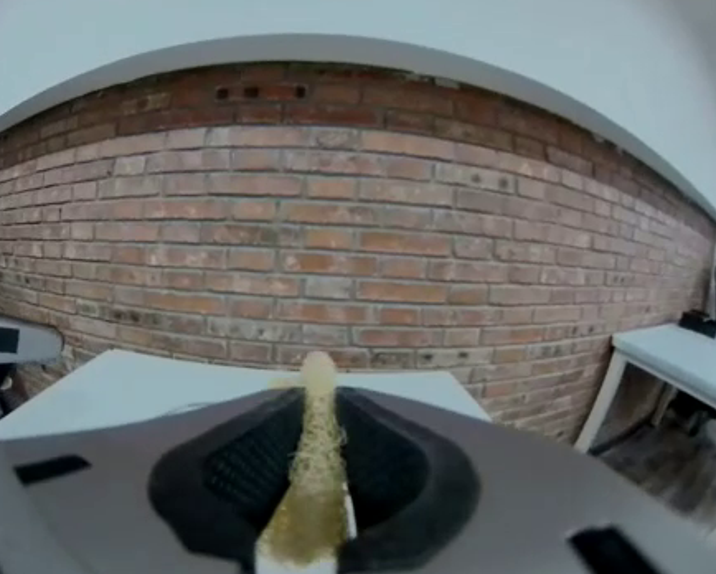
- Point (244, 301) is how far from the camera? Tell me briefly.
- 22 inches from the camera.
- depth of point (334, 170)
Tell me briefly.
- About 21 inches from the camera.
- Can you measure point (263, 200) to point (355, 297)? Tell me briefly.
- Somewhere around 12 inches.
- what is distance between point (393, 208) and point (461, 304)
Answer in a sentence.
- That's roughly 12 inches.
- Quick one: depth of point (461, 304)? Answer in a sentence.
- I'd estimate 25 inches.
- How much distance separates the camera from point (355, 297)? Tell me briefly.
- 23 inches or so.
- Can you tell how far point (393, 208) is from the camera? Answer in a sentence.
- The camera is 22 inches from point (393, 208).
